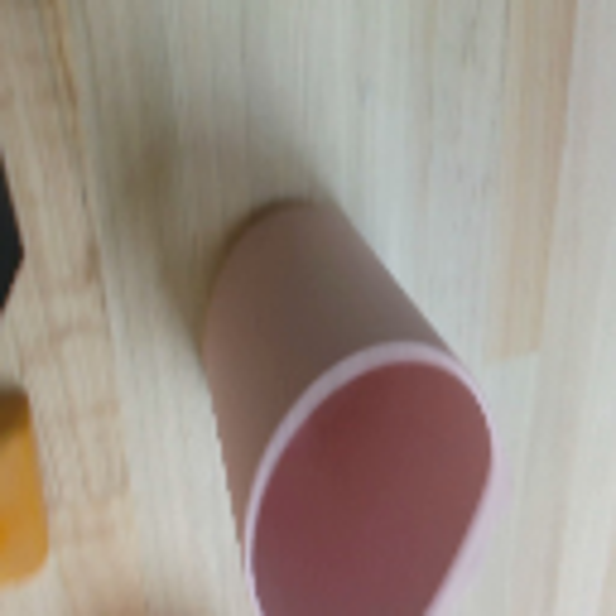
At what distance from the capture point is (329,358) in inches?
6.20

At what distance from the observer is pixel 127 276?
0.727ft

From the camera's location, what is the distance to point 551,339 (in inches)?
11.33

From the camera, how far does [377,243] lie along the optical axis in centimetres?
24.7

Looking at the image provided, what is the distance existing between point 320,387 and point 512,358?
16.1cm

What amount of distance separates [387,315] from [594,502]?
0.743 feet

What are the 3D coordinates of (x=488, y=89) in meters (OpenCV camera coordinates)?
(0.072, -0.066, 0.241)

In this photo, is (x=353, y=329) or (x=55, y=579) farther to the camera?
(x=55, y=579)

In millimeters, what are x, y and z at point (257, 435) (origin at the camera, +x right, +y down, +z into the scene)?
(-14, 26, 161)

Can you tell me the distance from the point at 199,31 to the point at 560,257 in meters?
0.18

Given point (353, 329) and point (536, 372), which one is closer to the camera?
point (353, 329)

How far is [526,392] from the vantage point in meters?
0.29

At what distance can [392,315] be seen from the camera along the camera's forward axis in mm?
168

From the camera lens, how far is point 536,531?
0.33 m

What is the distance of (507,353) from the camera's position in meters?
0.28

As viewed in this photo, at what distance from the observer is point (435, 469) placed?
20.4 cm

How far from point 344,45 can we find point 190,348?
0.10 meters

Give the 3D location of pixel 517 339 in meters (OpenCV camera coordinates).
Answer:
(0.099, 0.012, 0.283)

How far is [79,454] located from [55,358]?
0.03 meters

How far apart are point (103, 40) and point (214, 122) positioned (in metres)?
0.04
